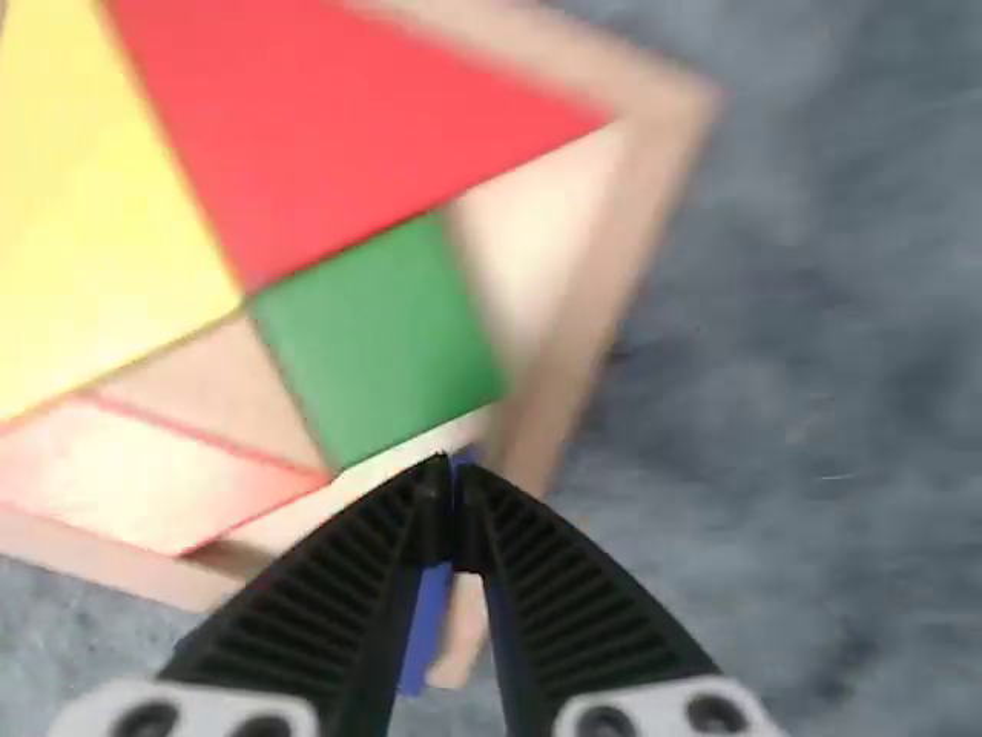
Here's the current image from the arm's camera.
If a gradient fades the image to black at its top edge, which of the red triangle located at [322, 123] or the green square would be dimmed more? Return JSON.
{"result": "the red triangle"}
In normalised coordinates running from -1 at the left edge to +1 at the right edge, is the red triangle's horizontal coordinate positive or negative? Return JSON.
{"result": "negative"}
